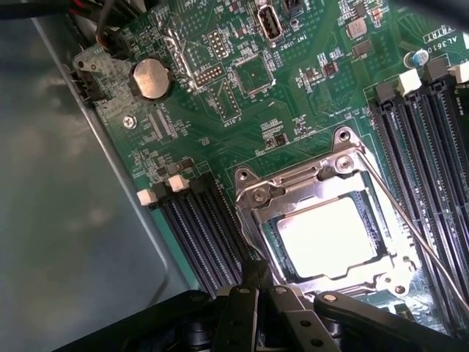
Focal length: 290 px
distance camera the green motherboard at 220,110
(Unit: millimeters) Around 153 millimeters.
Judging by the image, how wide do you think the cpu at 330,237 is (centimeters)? Around 4.3 centimeters.
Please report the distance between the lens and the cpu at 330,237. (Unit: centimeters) Around 15.4 centimeters.
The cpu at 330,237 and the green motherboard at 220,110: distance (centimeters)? Around 8.9 centimeters.
